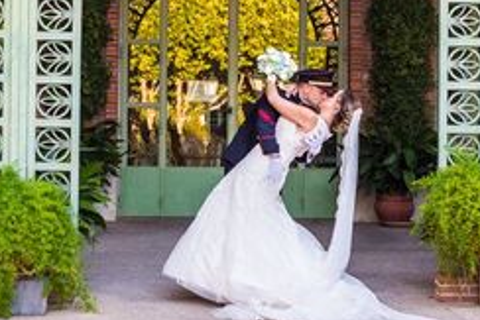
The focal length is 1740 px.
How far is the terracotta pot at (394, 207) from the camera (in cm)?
1480.5
